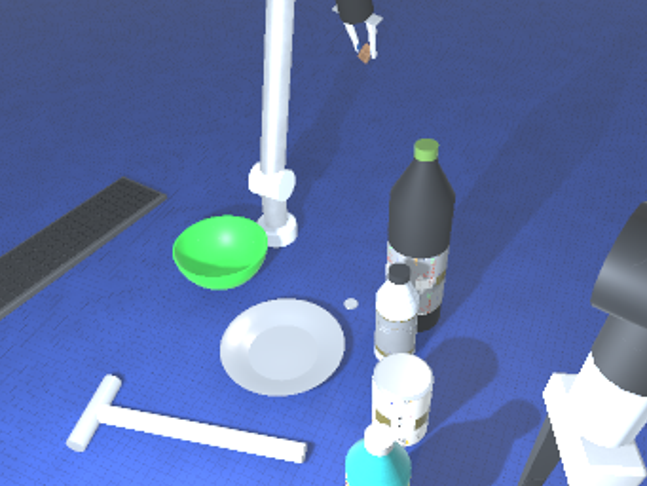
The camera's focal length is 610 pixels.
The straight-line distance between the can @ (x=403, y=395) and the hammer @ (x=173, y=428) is 313 mm.
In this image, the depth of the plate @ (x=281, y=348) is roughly 937 mm.
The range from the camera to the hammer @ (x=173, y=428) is 813 mm.
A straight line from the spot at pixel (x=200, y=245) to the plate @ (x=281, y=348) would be 270 mm long.
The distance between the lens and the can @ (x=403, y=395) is 739 mm.
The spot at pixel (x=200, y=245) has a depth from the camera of 1091 mm.
